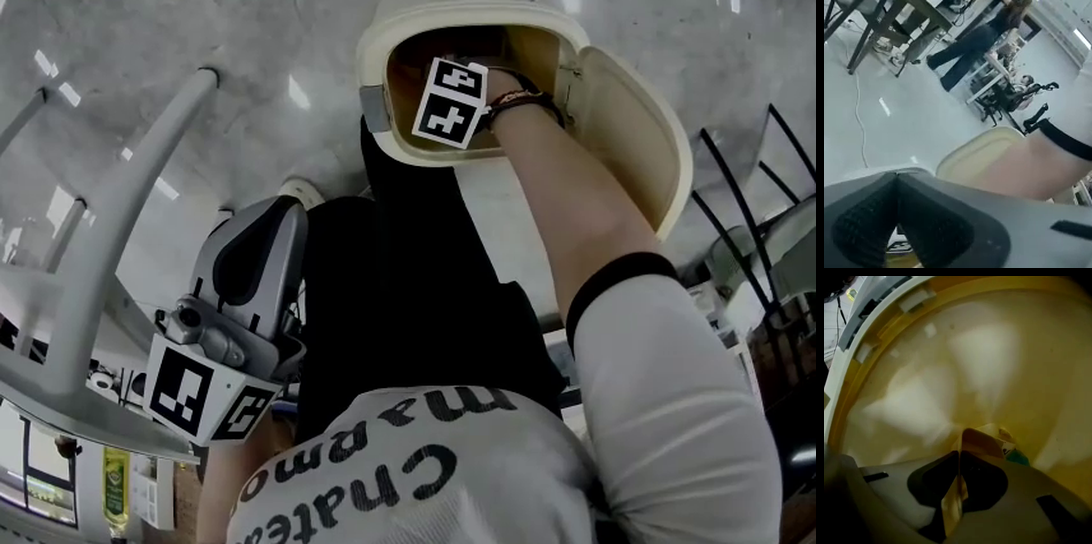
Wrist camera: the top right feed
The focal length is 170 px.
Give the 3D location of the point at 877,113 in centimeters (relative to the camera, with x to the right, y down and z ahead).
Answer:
(-48.4, -11.4, 98.4)

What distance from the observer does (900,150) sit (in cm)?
100.3

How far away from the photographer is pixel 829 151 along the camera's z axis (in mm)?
609

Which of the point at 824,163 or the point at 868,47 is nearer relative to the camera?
the point at 824,163

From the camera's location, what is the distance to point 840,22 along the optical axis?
56.3cm

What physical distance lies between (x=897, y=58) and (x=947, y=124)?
2.725 ft

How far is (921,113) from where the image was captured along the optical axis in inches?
56.47

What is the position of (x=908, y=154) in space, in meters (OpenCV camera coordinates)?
(-0.289, 0.132, 1.043)

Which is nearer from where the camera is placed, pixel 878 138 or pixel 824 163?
pixel 824 163

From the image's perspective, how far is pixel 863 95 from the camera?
0.948 m

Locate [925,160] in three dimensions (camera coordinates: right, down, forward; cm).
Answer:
(-20.4, 17.8, 116.0)

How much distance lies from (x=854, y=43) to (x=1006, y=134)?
4.678 feet

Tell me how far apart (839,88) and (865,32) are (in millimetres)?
367

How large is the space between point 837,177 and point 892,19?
889 millimetres

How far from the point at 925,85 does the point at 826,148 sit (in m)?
1.405

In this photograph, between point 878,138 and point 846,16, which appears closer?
point 846,16

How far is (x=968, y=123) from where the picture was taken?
2.273 metres

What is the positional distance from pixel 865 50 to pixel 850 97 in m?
0.328

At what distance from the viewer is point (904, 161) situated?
0.983 metres

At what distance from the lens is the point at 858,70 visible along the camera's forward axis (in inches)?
40.20

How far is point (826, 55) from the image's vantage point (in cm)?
81.1
